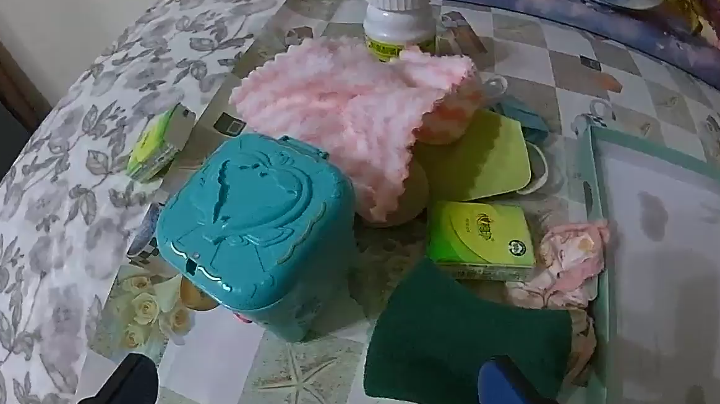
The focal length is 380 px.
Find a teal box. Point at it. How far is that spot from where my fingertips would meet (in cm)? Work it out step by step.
Where the fingertips would meet: at (315, 347), depth ≈ 13.1 cm
Teal box: at (257, 227), depth ≈ 15.8 cm
Ahead = object depth − fingertip depth = 15.8 − 13.1 = 2.7 cm
Right of the fingertips ≈ -2.4 cm
Down from the fingertips ≈ -4.4 cm
Straight-line distance = √(ahead² + right² + down²) = √(2.7² + (-2.4)² + (-4.4)²) = 5.7 cm
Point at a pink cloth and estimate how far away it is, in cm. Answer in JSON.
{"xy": [325, 93], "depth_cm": 22.2}
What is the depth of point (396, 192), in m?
0.195
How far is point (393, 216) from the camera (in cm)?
23.1
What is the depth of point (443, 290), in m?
0.167
